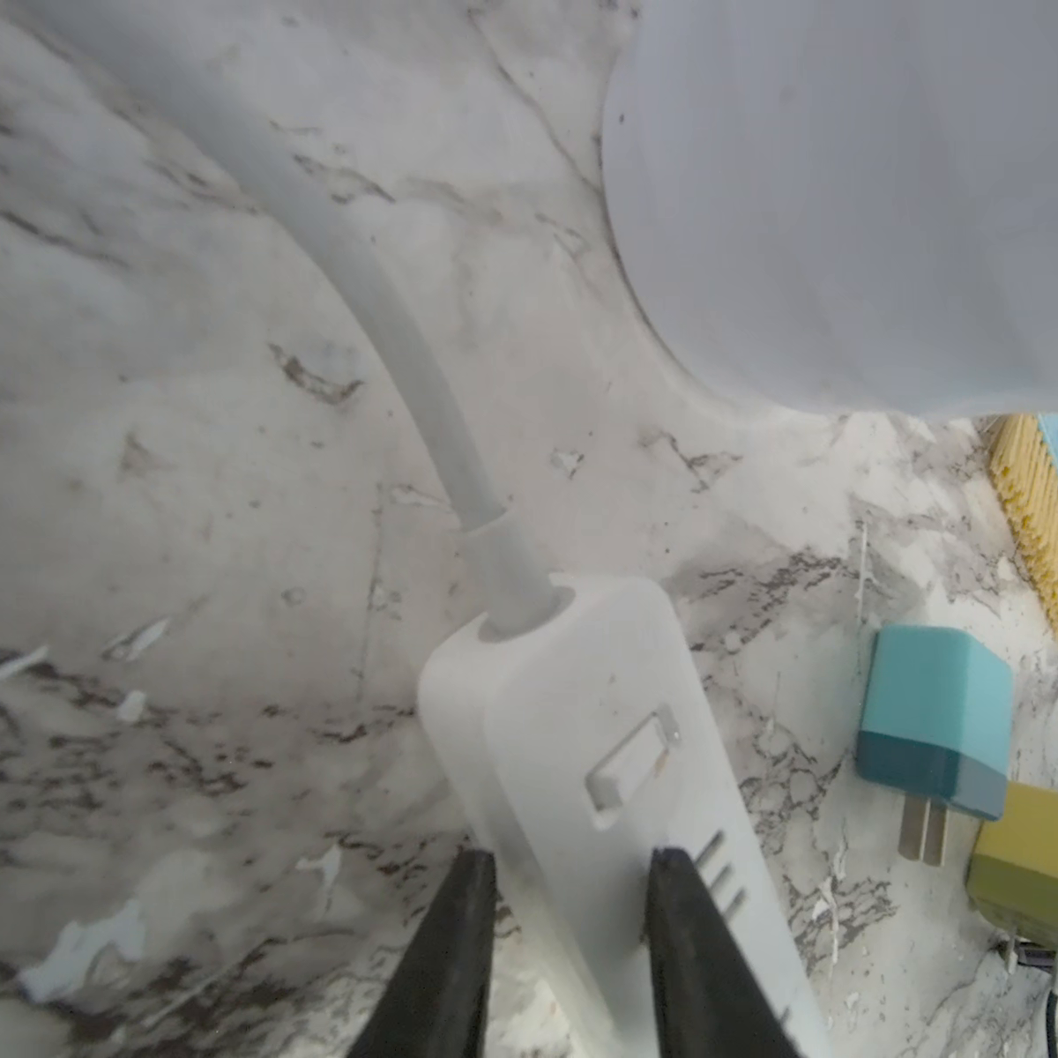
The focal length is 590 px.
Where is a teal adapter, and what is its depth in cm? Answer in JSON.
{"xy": [935, 713], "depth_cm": 16.3}
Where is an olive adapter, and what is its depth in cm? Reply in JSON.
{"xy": [1052, 880], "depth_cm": 20.2}
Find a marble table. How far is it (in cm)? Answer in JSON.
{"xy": [73, 458], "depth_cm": 7.6}
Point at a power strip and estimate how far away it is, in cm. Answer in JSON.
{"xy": [586, 696], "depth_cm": 8.4}
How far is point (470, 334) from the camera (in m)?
0.108
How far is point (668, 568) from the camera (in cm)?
13.4
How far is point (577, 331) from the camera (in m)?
0.121
